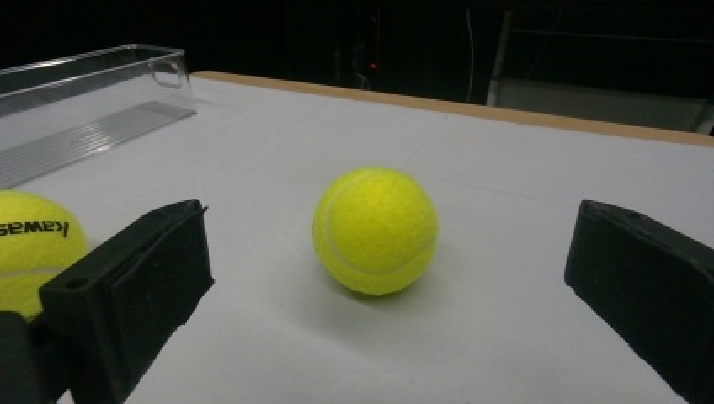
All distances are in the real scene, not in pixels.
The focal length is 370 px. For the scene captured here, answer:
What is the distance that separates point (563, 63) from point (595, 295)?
5.034ft

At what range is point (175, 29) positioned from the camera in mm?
1062

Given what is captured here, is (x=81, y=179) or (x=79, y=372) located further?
(x=81, y=179)

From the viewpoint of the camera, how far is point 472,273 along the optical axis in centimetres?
21.6

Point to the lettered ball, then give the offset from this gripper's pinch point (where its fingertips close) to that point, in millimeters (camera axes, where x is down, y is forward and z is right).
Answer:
[32,244], offset (14, 57, -160)

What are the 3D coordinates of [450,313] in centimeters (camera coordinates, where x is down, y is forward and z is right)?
(5.9, 19.2, 4.9)

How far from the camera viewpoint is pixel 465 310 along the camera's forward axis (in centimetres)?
19.4

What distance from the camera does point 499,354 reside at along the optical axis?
6.79 inches

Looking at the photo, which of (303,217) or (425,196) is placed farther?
(303,217)

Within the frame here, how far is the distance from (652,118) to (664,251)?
1.61 meters

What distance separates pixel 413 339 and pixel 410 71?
5.582ft

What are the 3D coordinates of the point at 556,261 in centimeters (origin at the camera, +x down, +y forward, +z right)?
(3.7, 22.3, 12.3)

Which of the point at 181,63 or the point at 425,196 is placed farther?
the point at 181,63

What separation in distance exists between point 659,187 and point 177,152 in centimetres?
42.3

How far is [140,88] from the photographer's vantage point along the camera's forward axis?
0.38 metres

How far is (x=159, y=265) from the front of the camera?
0.07 metres

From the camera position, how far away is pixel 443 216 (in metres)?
0.26

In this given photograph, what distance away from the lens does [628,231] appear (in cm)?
7.4
